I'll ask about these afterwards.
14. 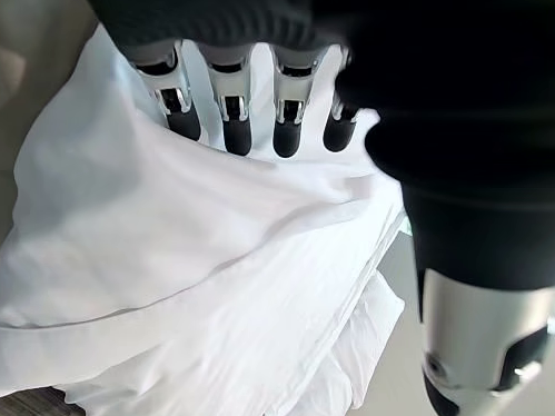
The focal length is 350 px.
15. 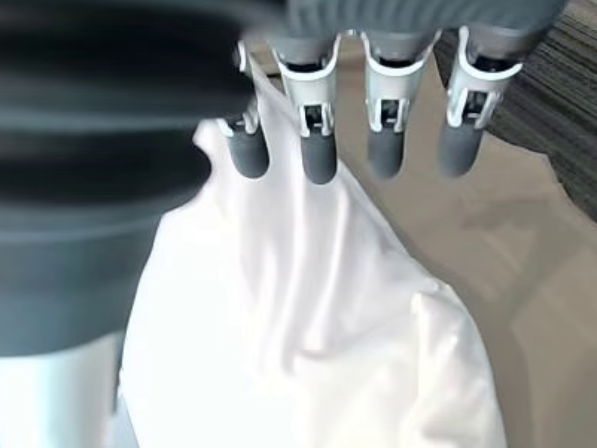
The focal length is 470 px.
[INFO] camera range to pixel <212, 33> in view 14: 7.8 cm
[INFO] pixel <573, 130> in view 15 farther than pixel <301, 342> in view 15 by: 32.5 cm
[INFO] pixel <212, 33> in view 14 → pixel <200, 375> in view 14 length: 37.4 cm
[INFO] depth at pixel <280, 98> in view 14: 16.4 cm
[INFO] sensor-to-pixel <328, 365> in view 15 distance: 30.7 cm
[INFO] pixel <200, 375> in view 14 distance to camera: 37.3 cm
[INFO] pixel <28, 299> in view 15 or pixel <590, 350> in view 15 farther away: Pixel <590, 350> in view 15
